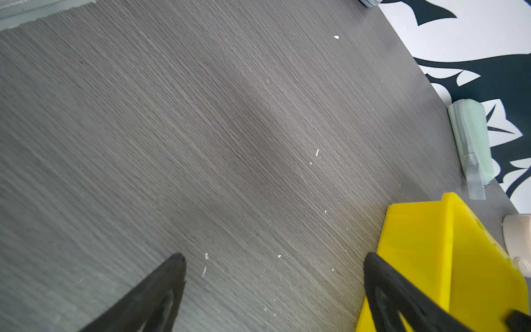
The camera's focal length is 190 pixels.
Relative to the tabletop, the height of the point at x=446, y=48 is 0.042 m.
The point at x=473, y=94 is 0.039 m above the tabletop.
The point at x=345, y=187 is 0.000 m above the tabletop.
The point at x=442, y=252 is 0.071 m above the tabletop.
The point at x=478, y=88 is 0.049 m above the tabletop.
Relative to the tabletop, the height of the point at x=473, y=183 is 0.018 m.
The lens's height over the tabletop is 0.170 m.
